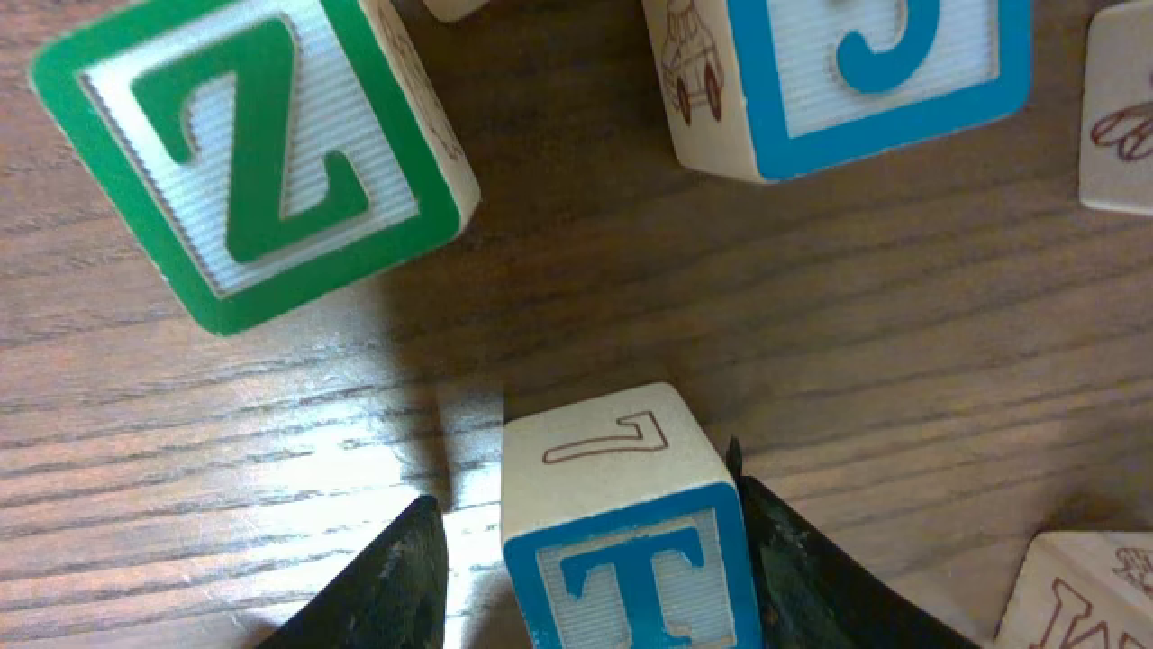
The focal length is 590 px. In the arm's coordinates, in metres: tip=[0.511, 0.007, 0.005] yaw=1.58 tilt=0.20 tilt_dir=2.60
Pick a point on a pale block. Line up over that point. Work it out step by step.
Pale block: pixel (1083, 595)
Where the gripper would land: (569, 536)
Offset right in the image ≈ 0.095 m
Offset up in the image ≈ -0.017 m
Image right, in the arm's axes = (cos(yaw), sin(yaw)) = (cos(1.58), sin(1.58)) = (-0.009, 1.000)
Image up, in the arm's axes = (-sin(yaw), cos(yaw)) = (-1.000, -0.009)
Move = offset right × image right + offset up × image up = 0.095 × (-0.009, 1.000) + (-0.017) × (-1.000, -0.009) = (0.016, 0.095) m
Target = tip + move = (0.511, 0.007) + (0.016, 0.095) = (0.527, 0.102) m
Distance to move = √(0.016² + 0.095²) = 0.096 m
Lined up already (within 0.02 m)? 0.096 ≥ 0.02, so no
